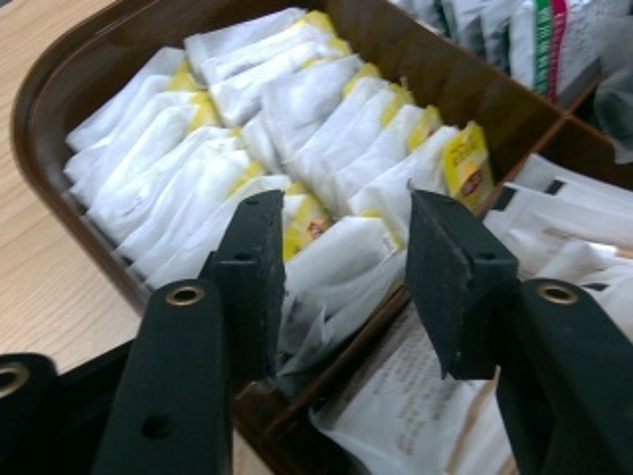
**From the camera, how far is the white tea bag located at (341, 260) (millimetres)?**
129 millimetres or so.

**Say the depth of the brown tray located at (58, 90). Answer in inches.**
Estimated at 5.3 inches.

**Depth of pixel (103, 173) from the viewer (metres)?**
Roughly 0.139 metres from the viewpoint.

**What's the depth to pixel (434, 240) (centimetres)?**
Around 8.9 centimetres.

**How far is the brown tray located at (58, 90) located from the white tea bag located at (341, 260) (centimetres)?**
It's about 10.4 centimetres.

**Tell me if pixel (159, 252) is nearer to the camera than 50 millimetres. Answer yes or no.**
No

